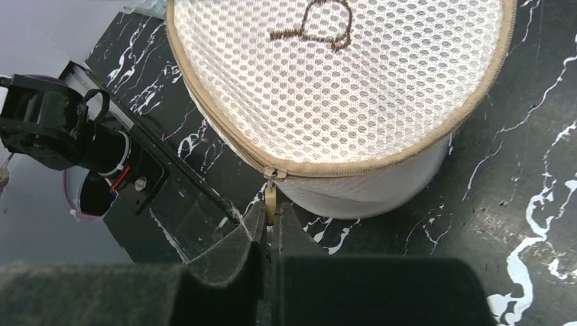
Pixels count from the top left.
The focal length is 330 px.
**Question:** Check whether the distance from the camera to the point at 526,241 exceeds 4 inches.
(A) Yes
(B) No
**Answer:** (A)

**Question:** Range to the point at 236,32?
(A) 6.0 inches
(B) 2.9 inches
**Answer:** (A)

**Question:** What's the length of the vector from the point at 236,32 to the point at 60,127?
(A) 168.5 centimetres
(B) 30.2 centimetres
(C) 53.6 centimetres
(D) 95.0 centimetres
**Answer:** (B)

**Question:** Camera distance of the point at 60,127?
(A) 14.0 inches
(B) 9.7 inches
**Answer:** (A)

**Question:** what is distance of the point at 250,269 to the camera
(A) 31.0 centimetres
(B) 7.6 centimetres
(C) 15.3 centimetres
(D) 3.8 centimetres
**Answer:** (B)

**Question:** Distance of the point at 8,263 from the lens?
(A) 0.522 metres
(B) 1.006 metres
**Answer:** (A)

